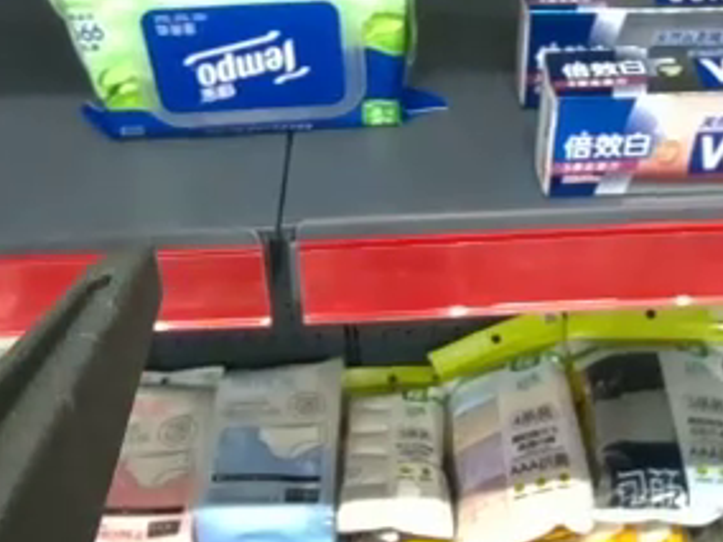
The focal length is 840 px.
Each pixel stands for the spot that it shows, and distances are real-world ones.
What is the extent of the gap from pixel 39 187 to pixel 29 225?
0.105ft

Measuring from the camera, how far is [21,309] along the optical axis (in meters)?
0.407

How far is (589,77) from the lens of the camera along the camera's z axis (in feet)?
1.222

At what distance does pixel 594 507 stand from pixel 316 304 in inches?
15.12

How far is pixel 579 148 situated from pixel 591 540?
16.15 inches

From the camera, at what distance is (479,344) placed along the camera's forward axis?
813 mm

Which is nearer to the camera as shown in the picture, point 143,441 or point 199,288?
point 199,288

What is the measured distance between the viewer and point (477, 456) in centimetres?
74.1

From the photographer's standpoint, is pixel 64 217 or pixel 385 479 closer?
pixel 64 217

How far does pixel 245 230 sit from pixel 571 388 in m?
0.472

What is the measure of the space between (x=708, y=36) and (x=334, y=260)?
23.2cm

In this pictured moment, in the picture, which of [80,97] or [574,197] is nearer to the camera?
[574,197]

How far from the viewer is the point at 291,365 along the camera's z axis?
2.800 feet

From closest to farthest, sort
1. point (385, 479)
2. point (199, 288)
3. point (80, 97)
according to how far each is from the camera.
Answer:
1. point (199, 288)
2. point (80, 97)
3. point (385, 479)

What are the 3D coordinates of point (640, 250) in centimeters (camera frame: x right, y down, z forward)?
(13.2, -0.9, 38.8)

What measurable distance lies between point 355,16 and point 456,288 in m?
0.145

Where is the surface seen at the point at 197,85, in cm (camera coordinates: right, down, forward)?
(-8.3, -9.5, 43.4)

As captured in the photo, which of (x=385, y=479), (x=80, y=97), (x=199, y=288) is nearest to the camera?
(x=199, y=288)

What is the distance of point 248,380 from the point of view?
2.722 ft

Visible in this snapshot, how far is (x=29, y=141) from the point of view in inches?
18.51

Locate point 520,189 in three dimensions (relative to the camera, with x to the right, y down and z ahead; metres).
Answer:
(0.078, -0.039, 0.404)

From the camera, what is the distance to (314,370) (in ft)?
2.750

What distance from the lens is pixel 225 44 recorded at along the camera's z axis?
0.419 meters
